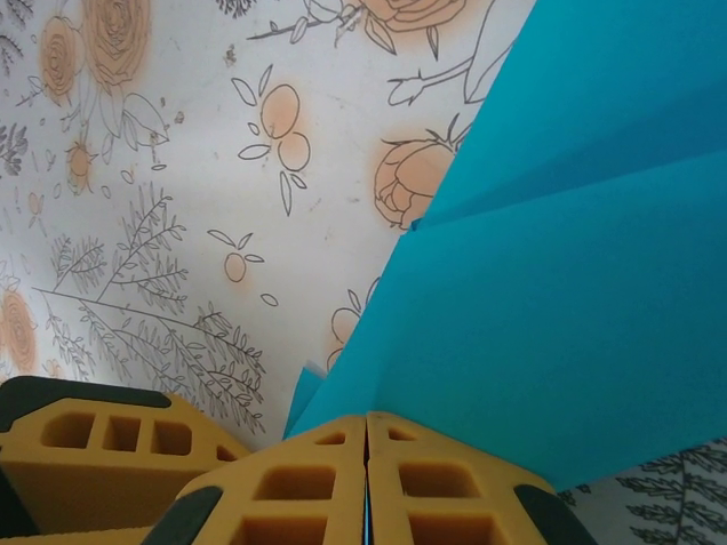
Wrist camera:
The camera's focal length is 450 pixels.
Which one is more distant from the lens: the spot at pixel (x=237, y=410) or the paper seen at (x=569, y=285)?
The spot at pixel (x=237, y=410), I'd say.
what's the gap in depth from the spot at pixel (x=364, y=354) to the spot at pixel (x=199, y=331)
Something like 2 inches.
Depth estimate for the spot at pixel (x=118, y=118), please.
Somewhere near 6 inches.
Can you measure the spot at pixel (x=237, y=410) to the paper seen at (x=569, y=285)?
That's roughly 4 inches.
